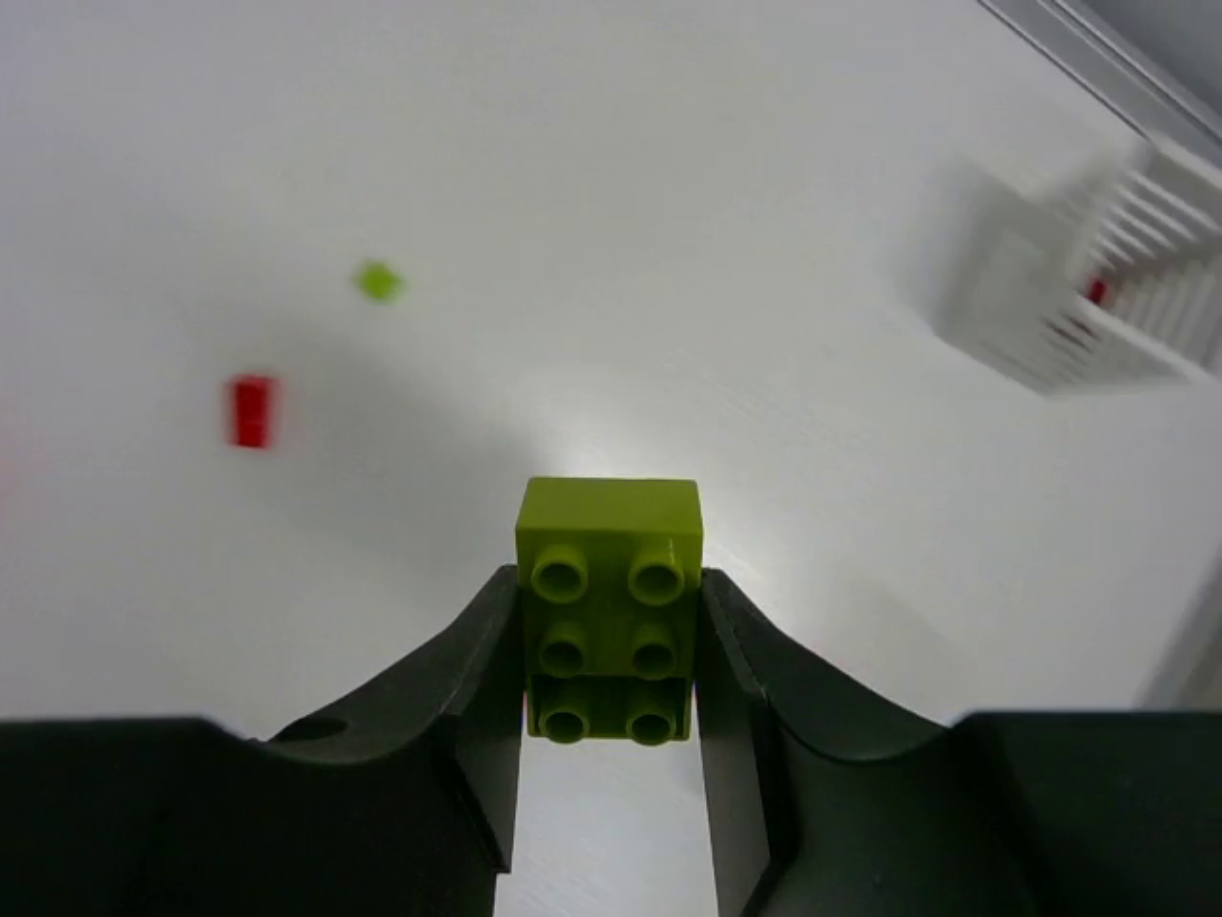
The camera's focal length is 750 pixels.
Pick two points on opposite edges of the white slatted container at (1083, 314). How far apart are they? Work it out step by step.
Physical size ≈ 10.0 cm
Edge pixels: (1081, 182), (1081, 386)
Apparent size = 386 - 182 = 204 px
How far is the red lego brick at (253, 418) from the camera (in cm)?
35.4
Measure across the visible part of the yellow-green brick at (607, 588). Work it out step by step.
Physical size ≈ 4.8 cm
Edge pixels: (605, 735), (610, 479)
Apparent size = √((610 - 605)² + (735 - 479)²) = 256 px
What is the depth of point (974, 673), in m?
0.421
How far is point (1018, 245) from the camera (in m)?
0.420
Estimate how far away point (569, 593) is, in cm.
12.5
